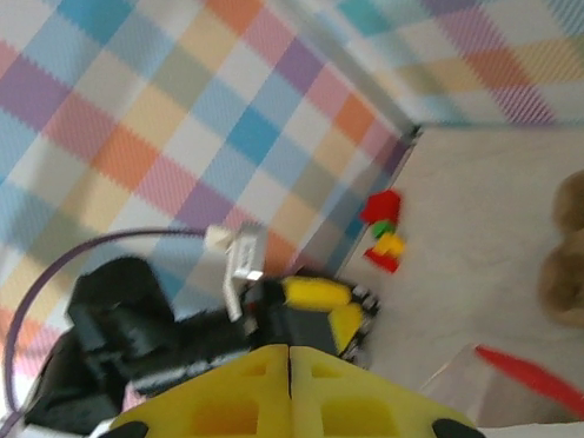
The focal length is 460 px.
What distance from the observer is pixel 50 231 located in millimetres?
752

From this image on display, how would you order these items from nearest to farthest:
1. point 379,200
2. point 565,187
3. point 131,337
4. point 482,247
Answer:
point 131,337 < point 565,187 < point 482,247 < point 379,200

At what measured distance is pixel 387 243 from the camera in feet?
2.828

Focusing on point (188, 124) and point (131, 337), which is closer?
point (131, 337)

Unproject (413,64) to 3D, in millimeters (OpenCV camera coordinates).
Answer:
(231, -294, 866)

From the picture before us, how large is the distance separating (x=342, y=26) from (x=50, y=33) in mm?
517

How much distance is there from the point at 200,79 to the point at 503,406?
68.5 centimetres

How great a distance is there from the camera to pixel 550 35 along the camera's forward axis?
634 millimetres

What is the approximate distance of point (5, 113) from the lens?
694 millimetres

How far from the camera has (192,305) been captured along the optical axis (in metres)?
0.886

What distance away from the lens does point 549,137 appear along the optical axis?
0.764 m

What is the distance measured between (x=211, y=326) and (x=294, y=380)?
329 millimetres

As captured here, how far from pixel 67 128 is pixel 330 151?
20.37 inches

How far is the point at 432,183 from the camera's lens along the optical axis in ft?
2.979

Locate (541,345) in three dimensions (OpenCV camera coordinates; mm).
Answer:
(320, 162, 606)

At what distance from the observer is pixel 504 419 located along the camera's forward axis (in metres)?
0.418

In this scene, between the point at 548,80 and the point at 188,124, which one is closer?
the point at 548,80

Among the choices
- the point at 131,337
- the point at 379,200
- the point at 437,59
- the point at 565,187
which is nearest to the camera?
the point at 131,337

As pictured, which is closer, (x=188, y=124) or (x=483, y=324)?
(x=483, y=324)

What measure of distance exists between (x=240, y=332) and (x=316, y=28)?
0.706m

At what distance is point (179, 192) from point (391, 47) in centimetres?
48.0

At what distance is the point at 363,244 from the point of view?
0.957m

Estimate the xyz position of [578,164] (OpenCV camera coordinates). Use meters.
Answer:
(0.433, -0.083, 0.700)
